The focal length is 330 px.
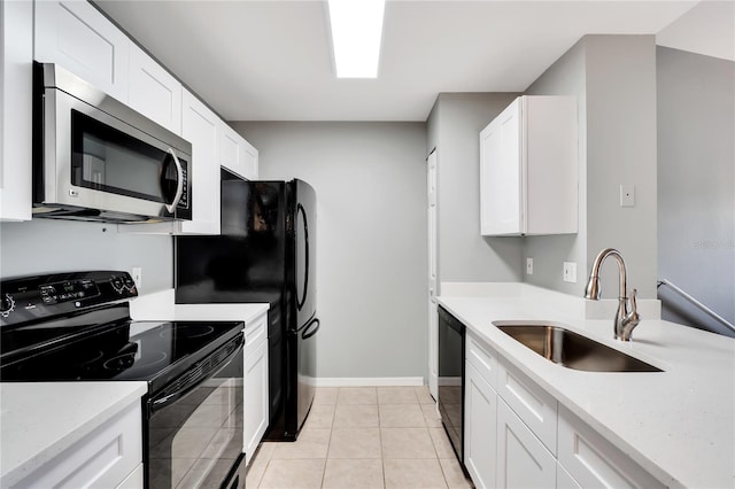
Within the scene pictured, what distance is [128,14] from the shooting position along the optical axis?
163cm

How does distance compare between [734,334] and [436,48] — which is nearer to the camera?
[436,48]

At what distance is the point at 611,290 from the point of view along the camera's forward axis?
1.81m

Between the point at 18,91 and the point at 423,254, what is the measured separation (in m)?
2.73

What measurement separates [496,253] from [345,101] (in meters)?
1.70

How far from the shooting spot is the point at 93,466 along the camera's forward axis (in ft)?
2.65

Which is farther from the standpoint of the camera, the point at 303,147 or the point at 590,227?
the point at 303,147

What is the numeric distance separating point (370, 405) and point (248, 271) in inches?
59.5

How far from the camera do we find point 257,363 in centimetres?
197

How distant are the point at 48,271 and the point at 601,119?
108 inches

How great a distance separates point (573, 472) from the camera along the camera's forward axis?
0.90m

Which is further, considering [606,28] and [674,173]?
[674,173]

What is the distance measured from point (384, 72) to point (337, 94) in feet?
1.55

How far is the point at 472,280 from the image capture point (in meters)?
2.59

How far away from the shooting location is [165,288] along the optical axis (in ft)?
7.04

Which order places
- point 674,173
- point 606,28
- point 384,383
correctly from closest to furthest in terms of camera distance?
point 606,28, point 674,173, point 384,383

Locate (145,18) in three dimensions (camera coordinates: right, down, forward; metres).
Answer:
(-1.11, -1.13, 1.67)

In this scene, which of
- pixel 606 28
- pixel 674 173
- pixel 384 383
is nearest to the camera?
pixel 606 28

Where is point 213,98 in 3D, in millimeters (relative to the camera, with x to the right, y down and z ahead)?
(-1209, -1146, 2609)

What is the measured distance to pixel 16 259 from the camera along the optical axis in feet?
4.06

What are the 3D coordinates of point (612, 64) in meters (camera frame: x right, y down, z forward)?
(1.35, -0.99, 1.84)

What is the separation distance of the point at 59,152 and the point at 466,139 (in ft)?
7.85

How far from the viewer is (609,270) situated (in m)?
1.81
